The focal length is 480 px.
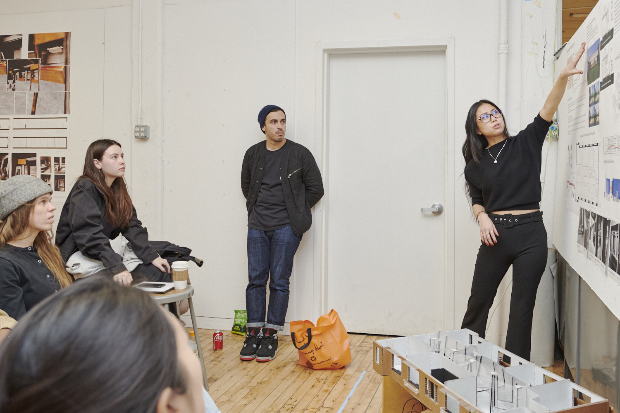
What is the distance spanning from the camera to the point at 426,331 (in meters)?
3.61

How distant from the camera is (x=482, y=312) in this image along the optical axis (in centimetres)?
262

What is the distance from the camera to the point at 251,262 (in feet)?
11.5

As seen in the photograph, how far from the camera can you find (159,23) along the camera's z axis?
3.86 meters

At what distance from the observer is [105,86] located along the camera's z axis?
13.2ft

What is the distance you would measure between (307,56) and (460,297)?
6.91ft

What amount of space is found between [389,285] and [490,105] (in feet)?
5.30

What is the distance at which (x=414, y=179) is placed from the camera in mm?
3600

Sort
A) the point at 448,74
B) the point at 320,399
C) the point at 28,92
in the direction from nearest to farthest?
the point at 320,399, the point at 448,74, the point at 28,92

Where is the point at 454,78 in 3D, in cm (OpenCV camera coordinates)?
(102, -90, 340)

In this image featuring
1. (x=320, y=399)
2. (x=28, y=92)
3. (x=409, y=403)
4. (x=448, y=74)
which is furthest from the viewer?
(x=28, y=92)

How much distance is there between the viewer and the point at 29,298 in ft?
6.41

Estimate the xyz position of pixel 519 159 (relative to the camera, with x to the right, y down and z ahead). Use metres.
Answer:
(1.06, -0.24, 2.45)

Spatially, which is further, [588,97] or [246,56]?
[246,56]

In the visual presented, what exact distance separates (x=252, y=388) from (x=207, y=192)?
66.6 inches

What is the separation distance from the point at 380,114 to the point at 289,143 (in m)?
0.73

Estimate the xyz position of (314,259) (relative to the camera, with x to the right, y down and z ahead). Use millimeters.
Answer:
(33, 407, 3701)

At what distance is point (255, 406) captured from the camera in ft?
8.21

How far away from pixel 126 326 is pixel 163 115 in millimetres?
3706

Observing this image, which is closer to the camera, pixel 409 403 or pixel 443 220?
pixel 409 403

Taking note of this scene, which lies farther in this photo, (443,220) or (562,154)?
(443,220)

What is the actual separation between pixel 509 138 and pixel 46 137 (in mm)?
3688

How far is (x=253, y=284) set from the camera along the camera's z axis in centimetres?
348
